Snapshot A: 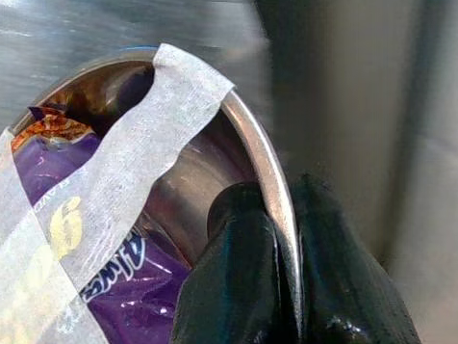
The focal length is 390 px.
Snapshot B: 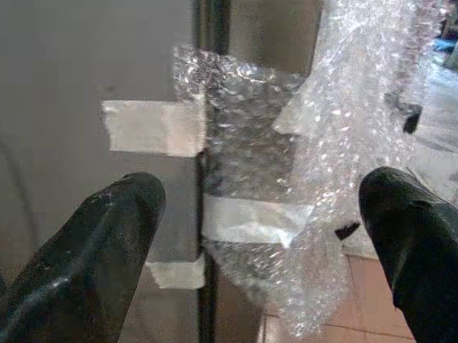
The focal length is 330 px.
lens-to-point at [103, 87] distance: 8 inches
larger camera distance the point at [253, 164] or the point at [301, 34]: the point at [253, 164]
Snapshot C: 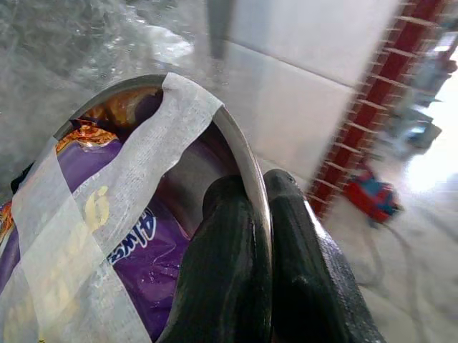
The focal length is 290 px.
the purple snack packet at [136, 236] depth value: 4 inches
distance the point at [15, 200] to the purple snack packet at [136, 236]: 3 inches
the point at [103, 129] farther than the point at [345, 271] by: 3 inches
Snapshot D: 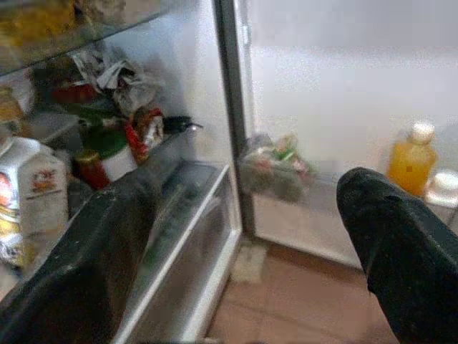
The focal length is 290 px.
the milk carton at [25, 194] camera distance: 15 inches
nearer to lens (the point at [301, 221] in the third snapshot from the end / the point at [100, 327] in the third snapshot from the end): the point at [100, 327] in the third snapshot from the end
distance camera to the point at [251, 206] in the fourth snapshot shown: 33 inches
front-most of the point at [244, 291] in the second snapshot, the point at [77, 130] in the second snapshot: the point at [77, 130] in the second snapshot
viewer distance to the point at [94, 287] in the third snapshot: 4 inches
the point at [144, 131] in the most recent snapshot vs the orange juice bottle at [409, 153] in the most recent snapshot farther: the point at [144, 131] in the most recent snapshot
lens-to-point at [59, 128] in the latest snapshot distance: 19 inches
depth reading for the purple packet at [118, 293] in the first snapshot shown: 4 inches
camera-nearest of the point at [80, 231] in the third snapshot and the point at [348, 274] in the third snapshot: the point at [348, 274] in the third snapshot
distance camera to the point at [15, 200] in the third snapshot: 5 inches
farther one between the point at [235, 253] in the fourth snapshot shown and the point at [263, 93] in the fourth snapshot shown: the point at [235, 253] in the fourth snapshot shown
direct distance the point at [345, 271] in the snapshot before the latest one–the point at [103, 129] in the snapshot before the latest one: 5 inches
